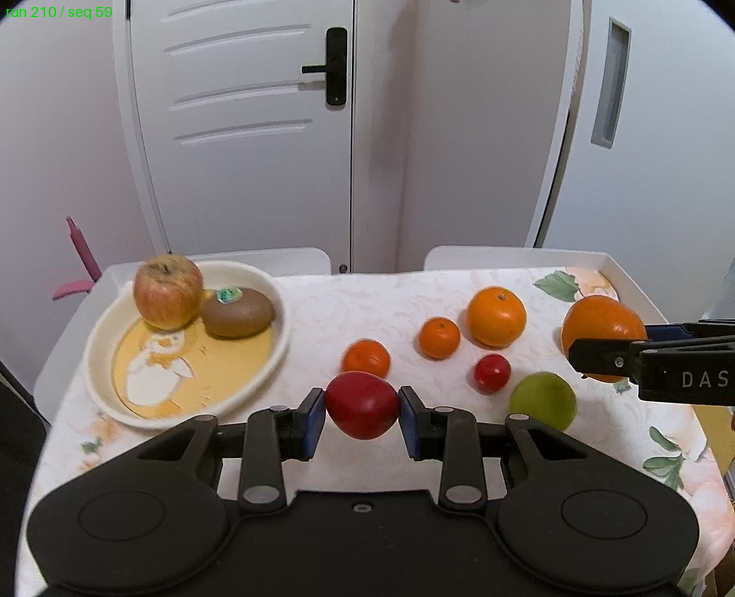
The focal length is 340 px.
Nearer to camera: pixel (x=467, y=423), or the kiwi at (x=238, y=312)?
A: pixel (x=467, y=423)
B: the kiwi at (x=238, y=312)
A
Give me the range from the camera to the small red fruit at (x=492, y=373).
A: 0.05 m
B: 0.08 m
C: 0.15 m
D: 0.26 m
D
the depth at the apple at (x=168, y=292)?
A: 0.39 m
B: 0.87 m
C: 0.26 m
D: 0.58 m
C
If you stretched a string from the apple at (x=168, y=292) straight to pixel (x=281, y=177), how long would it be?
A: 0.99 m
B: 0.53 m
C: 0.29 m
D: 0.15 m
A
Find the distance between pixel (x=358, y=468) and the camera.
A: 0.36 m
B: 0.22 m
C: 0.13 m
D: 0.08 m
B
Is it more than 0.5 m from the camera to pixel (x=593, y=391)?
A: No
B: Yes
A
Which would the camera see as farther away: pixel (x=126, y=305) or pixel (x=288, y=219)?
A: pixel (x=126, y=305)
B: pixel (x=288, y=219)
B
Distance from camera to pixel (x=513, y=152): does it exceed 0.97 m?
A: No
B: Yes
A
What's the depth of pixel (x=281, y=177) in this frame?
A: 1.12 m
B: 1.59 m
A
